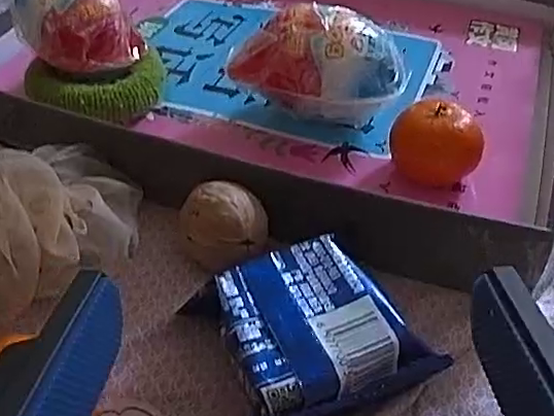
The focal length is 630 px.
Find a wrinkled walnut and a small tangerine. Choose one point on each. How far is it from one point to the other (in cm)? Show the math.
Wrinkled walnut: pixel (223, 222), depth ≈ 21.2 cm
Small tangerine: pixel (438, 143), depth ≈ 24.3 cm
Difference across the image ≈ 8.4 cm
Depth difference = 24.3 - 21.2 = 3.1 cm
Straight-line distance = sqrt(difference across the image^2 + depth difference^2) = sqrt(8.4^2 + 3.1^2) = 9.0 cm
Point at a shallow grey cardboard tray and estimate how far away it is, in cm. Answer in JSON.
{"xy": [307, 215], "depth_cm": 22.8}
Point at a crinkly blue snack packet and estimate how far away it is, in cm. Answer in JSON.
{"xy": [317, 330], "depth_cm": 17.8}
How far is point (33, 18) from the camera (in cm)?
27.9
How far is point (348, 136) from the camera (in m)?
0.286
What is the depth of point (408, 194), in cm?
25.2
